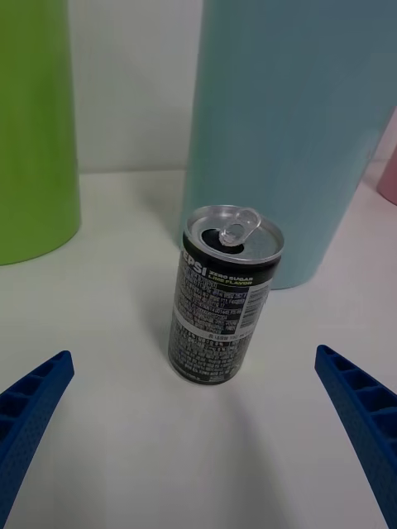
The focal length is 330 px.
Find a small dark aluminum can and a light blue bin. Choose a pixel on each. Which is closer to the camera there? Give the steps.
Small dark aluminum can: pixel (222, 301), depth ≈ 16.1 cm
Light blue bin: pixel (289, 125), depth ≈ 21.1 cm
Depths: 16.1 < 21.1
Answer: small dark aluminum can
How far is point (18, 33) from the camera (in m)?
0.198
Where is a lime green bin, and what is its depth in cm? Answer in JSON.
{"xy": [34, 125], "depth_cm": 23.3}
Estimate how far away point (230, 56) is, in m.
0.206
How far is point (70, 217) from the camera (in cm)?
30.8
